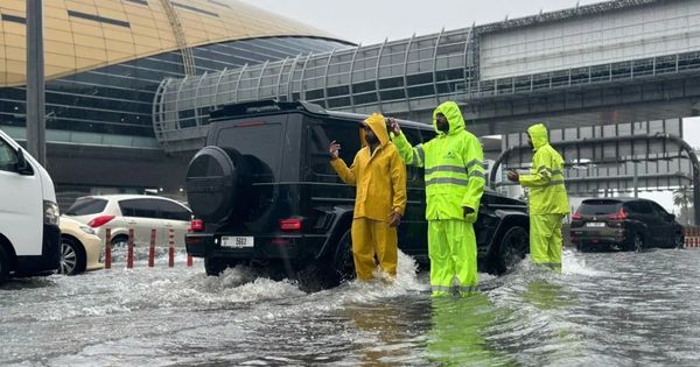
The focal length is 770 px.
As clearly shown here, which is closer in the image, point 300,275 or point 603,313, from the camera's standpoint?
point 603,313

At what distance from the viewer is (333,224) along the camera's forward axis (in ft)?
25.7

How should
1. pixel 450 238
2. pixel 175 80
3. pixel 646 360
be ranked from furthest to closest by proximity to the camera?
pixel 175 80 → pixel 450 238 → pixel 646 360

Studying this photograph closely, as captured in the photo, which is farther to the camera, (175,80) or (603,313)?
(175,80)

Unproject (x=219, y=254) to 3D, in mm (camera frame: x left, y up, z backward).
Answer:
(1364, -746, -8109)

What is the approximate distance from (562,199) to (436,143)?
2.69m

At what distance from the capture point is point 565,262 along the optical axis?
37.7ft

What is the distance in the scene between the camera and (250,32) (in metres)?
72.0

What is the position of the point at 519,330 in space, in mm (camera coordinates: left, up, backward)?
(-1069, -926, -4871)

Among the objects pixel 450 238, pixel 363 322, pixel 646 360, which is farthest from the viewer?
pixel 450 238

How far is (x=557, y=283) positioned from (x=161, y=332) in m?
4.48

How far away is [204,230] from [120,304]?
1.42 metres

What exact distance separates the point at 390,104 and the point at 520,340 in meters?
42.1

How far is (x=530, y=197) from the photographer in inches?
375

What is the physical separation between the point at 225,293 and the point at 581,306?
3.53 m

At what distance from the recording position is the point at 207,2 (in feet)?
240

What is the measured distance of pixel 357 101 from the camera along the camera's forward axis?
1897 inches

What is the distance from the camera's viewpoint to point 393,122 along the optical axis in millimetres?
7898

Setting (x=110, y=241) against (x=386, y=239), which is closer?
(x=386, y=239)

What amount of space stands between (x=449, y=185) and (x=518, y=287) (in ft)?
4.14

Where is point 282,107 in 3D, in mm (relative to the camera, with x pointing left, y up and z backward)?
(692, 783, -7980)

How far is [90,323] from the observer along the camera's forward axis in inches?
230

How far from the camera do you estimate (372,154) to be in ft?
25.7
